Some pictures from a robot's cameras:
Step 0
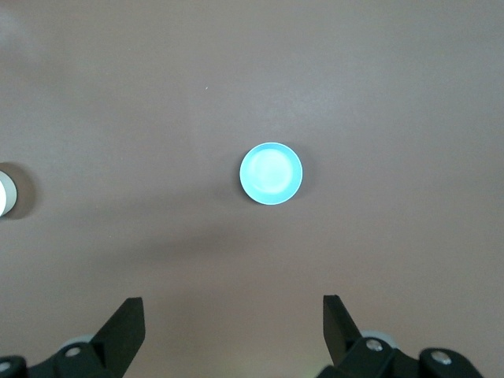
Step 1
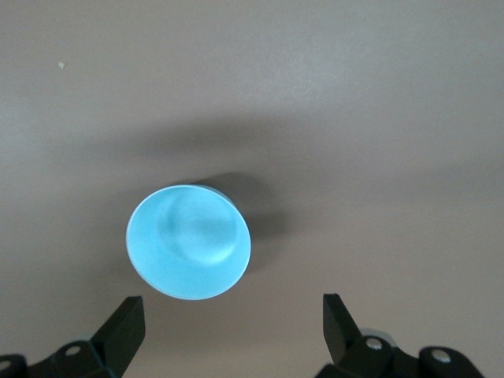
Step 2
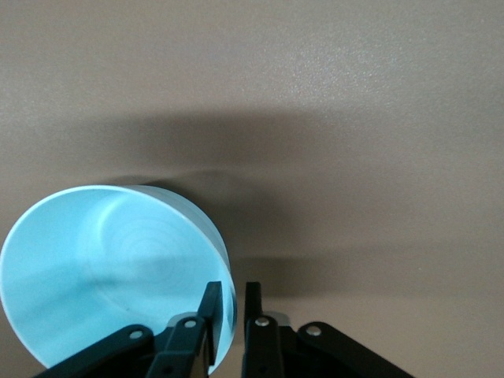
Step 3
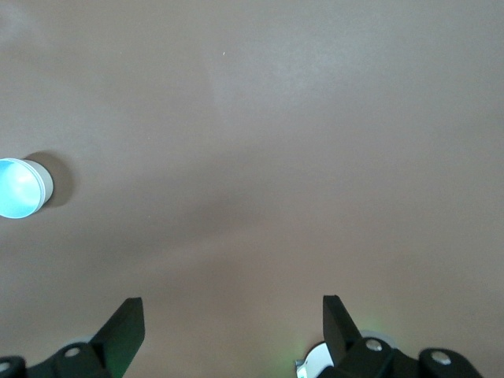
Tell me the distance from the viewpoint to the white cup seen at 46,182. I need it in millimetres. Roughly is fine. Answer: 606
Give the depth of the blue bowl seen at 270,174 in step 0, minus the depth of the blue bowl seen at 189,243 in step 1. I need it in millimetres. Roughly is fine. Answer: 291
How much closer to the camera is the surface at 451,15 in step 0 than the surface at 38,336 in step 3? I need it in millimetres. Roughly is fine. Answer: 175
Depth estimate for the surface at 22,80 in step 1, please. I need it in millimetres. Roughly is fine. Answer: 300
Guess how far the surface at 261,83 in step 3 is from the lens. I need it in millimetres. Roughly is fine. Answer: 591
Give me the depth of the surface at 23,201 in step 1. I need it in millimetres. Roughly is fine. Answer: 334
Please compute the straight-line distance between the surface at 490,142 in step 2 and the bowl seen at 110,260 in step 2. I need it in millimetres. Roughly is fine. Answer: 234
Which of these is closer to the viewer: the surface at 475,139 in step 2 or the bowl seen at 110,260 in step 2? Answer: surface at 475,139 in step 2
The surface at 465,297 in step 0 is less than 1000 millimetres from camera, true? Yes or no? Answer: Yes
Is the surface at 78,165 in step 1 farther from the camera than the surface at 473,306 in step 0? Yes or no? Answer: No
